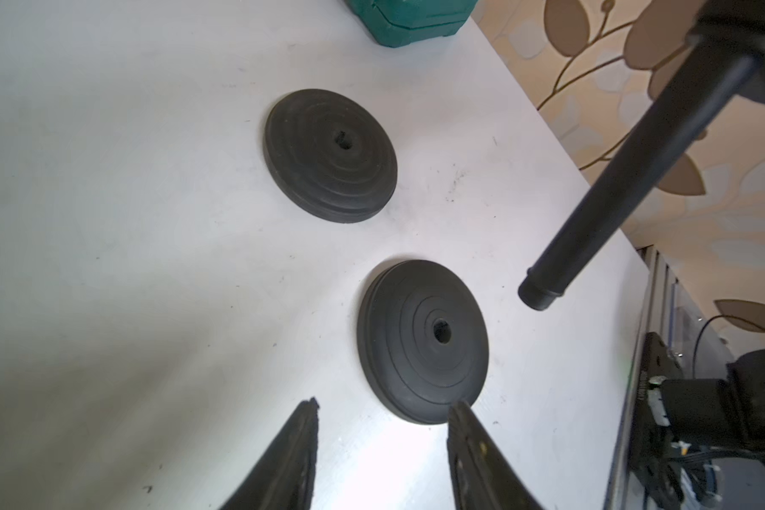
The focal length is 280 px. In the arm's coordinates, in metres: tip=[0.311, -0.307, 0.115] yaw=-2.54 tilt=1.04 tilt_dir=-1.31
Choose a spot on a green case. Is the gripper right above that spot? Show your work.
Green case: pixel (400, 22)
Spot straight below the gripper: (307, 415)
Offset right in the image ≈ 0.043 m
Offset up in the image ≈ 0.348 m
Image right, in the arm's axes = (cos(yaw), sin(yaw)) = (cos(-2.54), sin(-2.54)) = (-0.824, -0.566)
Image up, in the arm's axes = (-sin(yaw), cos(yaw)) = (0.566, -0.824)
Move = offset right × image right + offset up × image up = 0.043 × (-0.824, -0.566) + 0.348 × (0.566, -0.824) = (0.162, -0.311) m
Goal = tip + move = (0.311, -0.307) + (0.162, -0.311) = (0.473, -0.618) m
Distance to move = √(0.162² + (-0.311)²) = 0.351 m
Lined up (within 0.02 m)? 0.351 ≥ 0.02, so no
